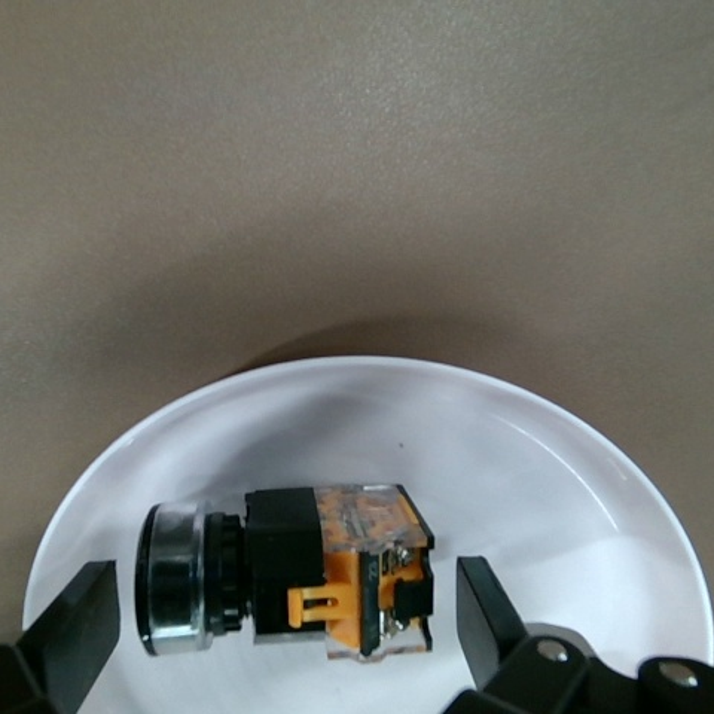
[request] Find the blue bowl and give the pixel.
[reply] Not visible.
